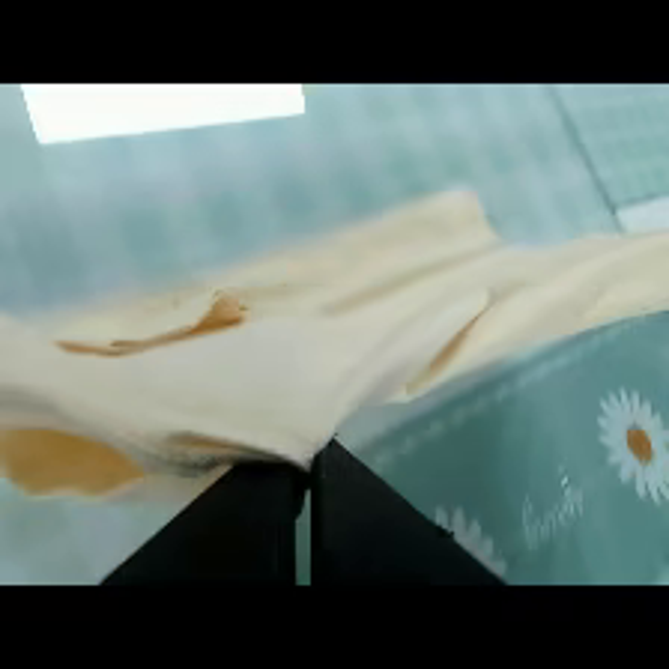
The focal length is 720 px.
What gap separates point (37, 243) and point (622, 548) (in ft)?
2.060

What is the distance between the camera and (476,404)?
72.3 cm

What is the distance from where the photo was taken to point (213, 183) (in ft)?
2.154

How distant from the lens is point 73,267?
1.871 ft

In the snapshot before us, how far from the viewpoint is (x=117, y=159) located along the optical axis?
0.615 meters

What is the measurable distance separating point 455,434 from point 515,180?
0.363m

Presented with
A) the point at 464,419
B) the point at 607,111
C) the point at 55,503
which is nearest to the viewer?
the point at 55,503

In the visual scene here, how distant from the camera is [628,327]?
35.04 inches

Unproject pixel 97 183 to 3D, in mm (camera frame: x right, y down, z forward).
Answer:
(-179, -136, 600)

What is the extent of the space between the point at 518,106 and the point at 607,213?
7.35 inches

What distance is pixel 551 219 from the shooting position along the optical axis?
35.05 inches

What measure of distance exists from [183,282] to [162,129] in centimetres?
15.7

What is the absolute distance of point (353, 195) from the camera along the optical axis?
2.424ft

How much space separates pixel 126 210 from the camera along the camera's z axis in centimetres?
60.6

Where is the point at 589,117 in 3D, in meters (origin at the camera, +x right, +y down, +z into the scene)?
(0.403, -0.331, 1.040)

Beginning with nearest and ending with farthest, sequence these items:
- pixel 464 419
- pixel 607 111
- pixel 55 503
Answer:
pixel 55 503
pixel 464 419
pixel 607 111

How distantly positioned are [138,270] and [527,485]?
1.400ft

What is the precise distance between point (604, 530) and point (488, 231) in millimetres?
347

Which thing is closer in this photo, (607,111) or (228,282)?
(228,282)

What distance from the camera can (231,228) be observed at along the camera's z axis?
0.652m

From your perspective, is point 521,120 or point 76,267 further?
point 521,120

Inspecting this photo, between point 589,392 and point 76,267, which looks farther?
point 589,392

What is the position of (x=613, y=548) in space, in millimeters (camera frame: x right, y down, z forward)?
(306, 205, 726)
